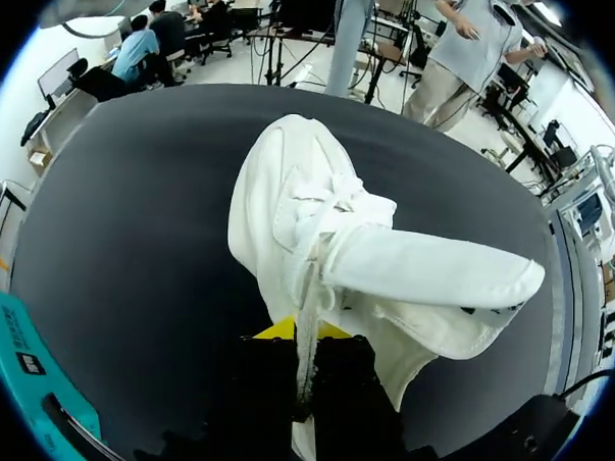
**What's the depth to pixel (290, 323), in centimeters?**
Approx. 10.2 centimeters

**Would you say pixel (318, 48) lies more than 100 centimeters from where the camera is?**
Yes

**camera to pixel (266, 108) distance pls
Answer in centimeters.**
Approx. 35.2 centimeters

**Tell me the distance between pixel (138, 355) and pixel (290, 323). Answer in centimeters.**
Approx. 22.4 centimeters

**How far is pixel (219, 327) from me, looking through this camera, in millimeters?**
Approx. 194 millimeters

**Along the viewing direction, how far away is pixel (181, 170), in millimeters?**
Approx. 275 millimeters

